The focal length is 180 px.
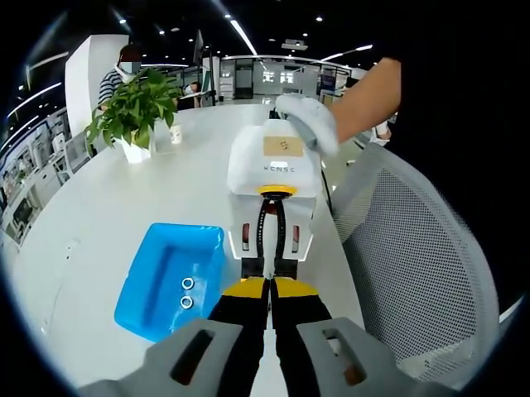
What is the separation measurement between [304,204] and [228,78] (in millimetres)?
6289

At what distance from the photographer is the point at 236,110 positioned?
121.8 cm

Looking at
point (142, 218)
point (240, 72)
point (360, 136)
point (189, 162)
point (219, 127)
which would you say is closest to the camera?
point (142, 218)

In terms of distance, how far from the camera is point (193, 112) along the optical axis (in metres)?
1.246

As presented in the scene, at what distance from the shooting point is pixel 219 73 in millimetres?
4557

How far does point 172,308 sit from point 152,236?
109 millimetres

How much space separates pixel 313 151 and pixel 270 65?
6.229m

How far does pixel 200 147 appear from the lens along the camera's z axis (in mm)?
595

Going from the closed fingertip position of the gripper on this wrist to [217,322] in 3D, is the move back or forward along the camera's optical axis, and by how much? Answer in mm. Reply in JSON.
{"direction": "back", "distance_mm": 61}

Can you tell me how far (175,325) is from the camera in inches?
6.10

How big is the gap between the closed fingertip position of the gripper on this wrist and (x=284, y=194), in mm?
62

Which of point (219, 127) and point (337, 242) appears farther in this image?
point (219, 127)

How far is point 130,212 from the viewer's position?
1.020ft

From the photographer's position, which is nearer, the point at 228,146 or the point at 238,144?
the point at 238,144

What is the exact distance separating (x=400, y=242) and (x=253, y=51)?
6315 millimetres

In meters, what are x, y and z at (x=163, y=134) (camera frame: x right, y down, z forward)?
(-0.554, -0.340, 0.767)

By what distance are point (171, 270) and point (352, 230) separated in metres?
0.330

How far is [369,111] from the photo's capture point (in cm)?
20.7

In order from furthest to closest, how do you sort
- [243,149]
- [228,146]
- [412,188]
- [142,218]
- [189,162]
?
[228,146]
[189,162]
[142,218]
[412,188]
[243,149]

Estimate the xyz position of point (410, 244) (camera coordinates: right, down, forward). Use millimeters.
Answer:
(202, 66, 179)

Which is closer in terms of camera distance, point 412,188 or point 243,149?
point 243,149

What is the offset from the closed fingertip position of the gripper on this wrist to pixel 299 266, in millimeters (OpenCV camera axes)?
(44, 42, 127)

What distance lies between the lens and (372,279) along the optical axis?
21.9 centimetres

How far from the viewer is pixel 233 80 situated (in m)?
4.819

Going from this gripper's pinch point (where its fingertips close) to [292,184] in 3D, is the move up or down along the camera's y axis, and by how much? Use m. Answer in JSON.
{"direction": "up", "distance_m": 0.067}

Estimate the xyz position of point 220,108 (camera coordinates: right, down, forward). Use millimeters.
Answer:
(-407, -786, 1337)

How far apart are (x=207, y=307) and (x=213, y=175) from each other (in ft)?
1.147
